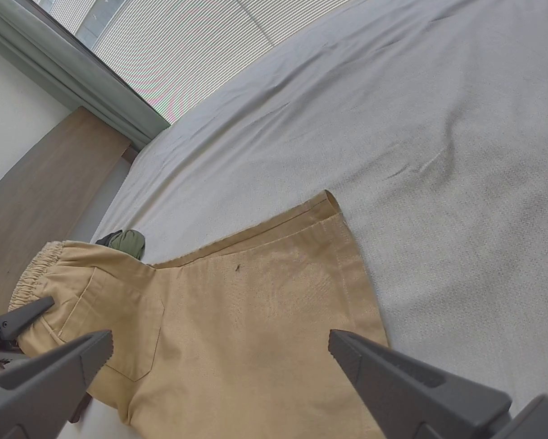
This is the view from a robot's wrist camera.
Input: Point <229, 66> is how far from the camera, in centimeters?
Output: 105.8 cm
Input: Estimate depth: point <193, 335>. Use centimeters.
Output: 23.3 cm
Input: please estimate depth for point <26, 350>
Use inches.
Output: 5.3 in
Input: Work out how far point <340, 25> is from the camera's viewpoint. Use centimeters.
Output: 58.9 cm
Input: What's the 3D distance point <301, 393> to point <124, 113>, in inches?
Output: 55.9 in
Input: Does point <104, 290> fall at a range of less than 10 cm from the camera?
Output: No
